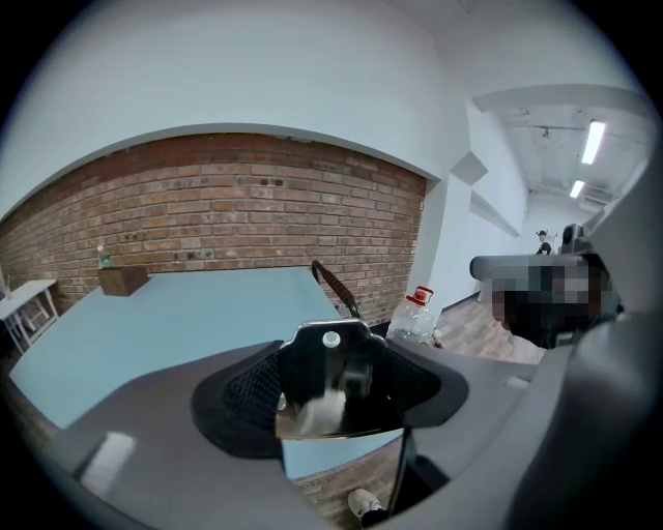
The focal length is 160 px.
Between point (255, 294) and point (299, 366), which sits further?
point (255, 294)

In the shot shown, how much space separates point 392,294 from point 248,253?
43.60 inches

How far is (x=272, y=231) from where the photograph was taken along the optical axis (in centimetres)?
75.1

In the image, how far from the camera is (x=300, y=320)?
44.5 cm

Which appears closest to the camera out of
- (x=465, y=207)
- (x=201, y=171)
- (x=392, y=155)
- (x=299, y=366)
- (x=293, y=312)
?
(x=299, y=366)

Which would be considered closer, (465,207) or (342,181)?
(342,181)

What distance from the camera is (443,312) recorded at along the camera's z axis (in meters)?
1.78

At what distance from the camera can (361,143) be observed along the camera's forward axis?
24.90 inches

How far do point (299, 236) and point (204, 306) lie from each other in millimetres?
547

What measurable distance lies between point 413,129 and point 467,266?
6.066 ft

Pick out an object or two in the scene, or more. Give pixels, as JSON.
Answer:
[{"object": "table", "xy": [156, 322]}]

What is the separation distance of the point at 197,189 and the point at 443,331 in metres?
2.31

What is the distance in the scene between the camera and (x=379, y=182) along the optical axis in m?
0.88

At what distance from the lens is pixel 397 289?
1252mm

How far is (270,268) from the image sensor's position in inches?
31.53

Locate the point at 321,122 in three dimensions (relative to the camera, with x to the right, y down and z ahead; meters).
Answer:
(-0.040, -0.622, 0.540)

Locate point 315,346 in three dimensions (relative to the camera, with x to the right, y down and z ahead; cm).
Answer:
(-0.8, 4.4, 7.8)

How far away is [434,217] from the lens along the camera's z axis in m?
1.00
